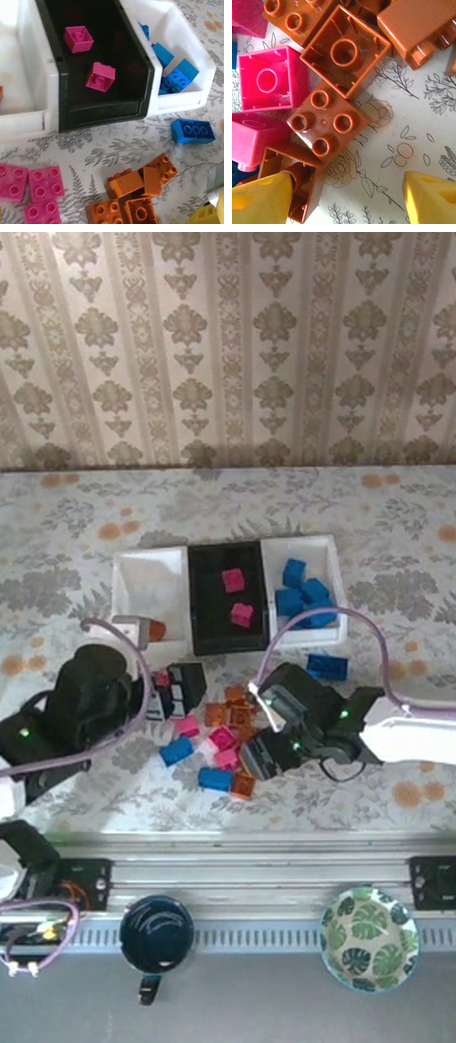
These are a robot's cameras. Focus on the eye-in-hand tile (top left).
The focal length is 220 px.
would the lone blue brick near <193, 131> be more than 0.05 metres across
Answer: No.
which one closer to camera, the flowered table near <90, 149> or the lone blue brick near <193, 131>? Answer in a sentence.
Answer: Of the flowered table near <90, 149> and the lone blue brick near <193, 131>, nearest the camera position is the flowered table.
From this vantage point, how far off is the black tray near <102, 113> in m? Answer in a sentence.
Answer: In this image, the depth of the black tray near <102, 113> is roughly 0.256 metres.
